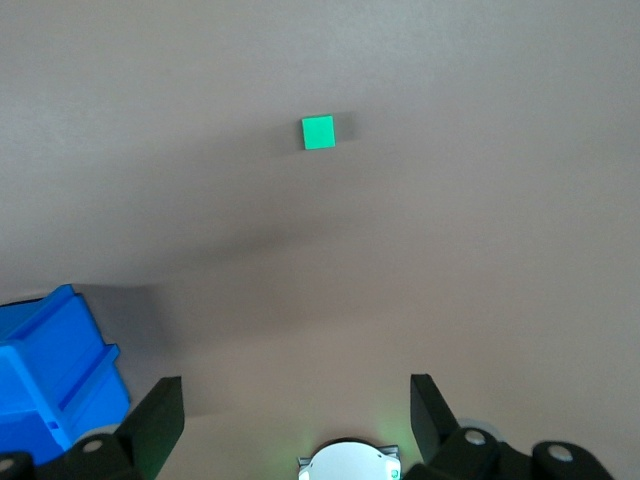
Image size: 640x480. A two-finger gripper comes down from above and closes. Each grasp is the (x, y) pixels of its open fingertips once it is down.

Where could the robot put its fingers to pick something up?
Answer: [[296, 132], [341, 128]]

